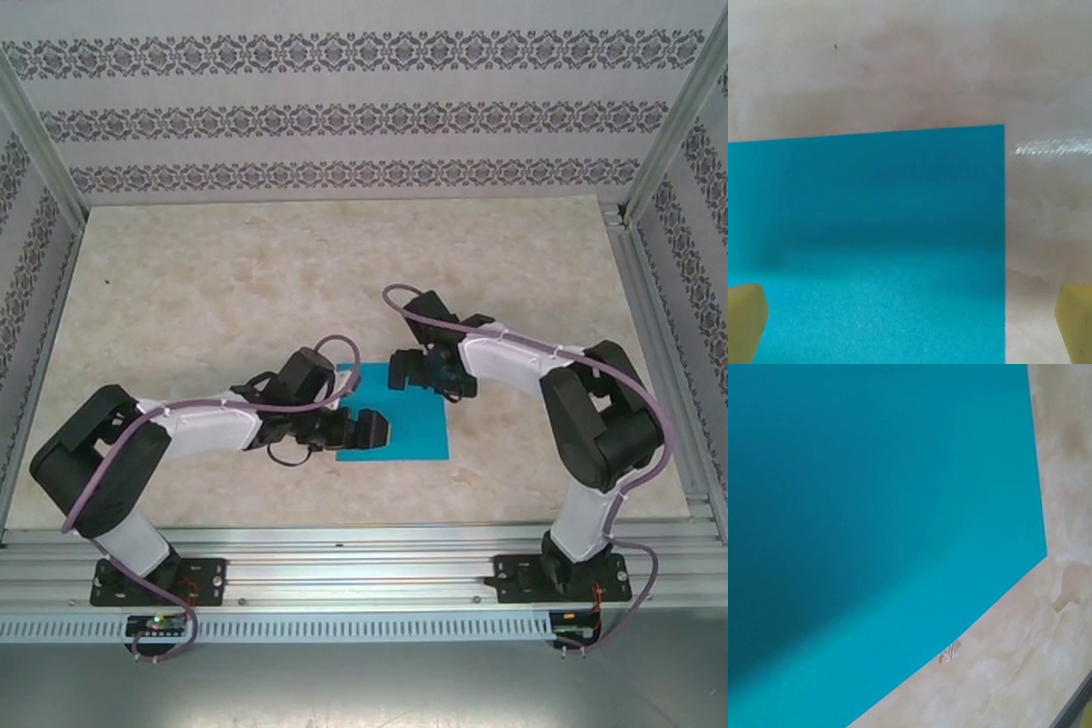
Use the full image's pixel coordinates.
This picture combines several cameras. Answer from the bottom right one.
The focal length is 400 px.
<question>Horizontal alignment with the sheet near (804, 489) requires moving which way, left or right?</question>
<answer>Left</answer>
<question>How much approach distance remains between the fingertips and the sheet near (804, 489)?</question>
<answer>3.7 cm</answer>
